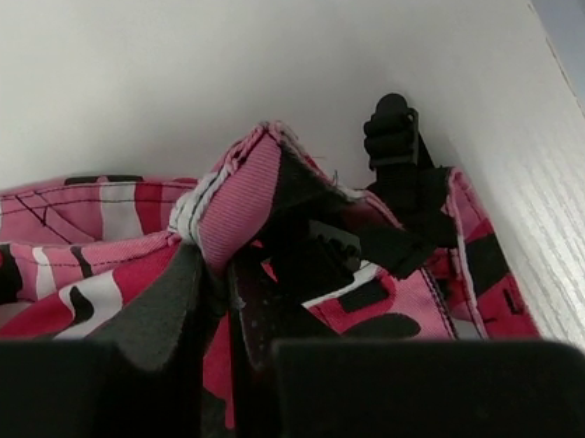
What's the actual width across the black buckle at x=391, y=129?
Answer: 1.9 centimeters
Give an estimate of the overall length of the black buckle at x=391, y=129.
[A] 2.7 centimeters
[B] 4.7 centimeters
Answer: [A] 2.7 centimeters
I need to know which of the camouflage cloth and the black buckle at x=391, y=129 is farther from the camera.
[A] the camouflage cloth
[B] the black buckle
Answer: [A] the camouflage cloth
